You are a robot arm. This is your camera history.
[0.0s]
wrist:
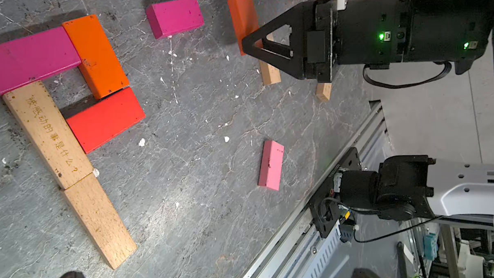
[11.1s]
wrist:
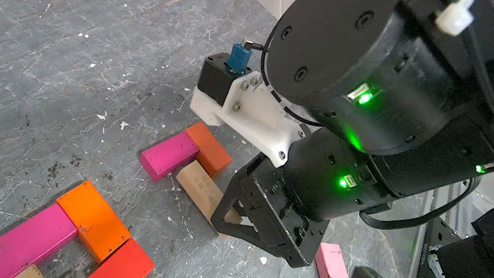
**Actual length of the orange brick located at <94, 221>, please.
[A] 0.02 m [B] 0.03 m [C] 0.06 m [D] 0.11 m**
C

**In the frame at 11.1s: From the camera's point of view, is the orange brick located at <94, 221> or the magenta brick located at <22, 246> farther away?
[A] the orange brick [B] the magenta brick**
A

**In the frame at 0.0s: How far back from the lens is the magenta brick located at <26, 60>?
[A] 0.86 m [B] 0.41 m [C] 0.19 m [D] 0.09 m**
C

